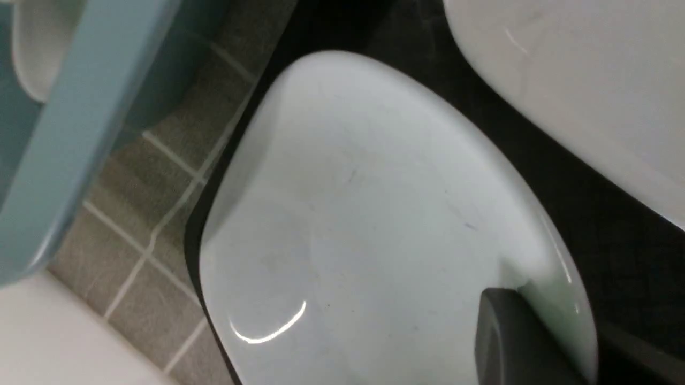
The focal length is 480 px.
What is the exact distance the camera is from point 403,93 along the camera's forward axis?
0.363 feet

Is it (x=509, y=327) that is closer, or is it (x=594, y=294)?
(x=509, y=327)

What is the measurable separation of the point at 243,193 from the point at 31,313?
0.119m

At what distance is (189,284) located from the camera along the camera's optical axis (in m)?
0.203

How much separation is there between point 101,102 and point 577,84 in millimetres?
123

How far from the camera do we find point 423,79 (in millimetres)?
155

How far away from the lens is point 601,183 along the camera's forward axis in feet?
0.490

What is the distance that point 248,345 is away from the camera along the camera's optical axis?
5.99 inches

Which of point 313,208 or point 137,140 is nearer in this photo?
point 313,208

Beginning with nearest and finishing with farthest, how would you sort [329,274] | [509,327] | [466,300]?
1. [509,327]
2. [466,300]
3. [329,274]

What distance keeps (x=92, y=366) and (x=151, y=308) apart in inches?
1.21

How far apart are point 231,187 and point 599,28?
11.5 cm

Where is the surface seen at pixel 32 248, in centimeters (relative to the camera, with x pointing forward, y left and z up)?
(10.4, 6.7, -1.1)

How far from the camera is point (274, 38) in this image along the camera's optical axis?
16.7cm

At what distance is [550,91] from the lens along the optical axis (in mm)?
139

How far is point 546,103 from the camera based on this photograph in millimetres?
139

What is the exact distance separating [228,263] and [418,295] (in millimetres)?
61

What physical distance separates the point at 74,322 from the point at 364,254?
14.5 cm

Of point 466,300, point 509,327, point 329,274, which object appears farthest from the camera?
point 329,274

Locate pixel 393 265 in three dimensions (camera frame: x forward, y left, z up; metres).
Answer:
(0.136, -0.014, -0.019)

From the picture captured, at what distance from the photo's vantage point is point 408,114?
0.112 meters

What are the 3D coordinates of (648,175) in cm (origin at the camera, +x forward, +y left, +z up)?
(14.0, -8.7, 0.7)

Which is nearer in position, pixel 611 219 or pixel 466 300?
pixel 466 300
